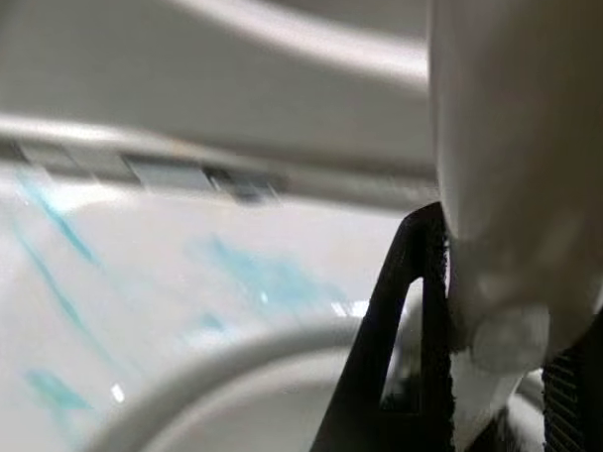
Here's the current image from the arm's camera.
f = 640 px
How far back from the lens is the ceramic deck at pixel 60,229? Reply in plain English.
The range from the camera to the ceramic deck at pixel 60,229 is 28.4 centimeters.

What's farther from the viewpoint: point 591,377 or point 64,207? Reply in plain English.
Of the pair point 591,377 and point 64,207, the one farther out is point 64,207.

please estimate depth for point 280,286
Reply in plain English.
Point 280,286 appears at a camera distance of 26.7 centimeters.

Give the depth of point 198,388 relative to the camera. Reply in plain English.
Point 198,388 has a depth from the camera of 28.8 centimeters.

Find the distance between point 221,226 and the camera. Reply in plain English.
In this image, the depth of point 221,226 is roughly 27.6 centimeters.

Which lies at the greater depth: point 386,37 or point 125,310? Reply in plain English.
For point 386,37 versus point 125,310, the deeper object is point 125,310.

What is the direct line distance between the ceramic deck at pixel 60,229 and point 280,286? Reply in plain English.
Point 280,286 lies at a distance from the ceramic deck at pixel 60,229 of about 9.3 centimeters.

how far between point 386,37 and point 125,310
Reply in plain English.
Measured in 3D, the distance from point 386,37 to point 125,310 is 16.1 centimeters.

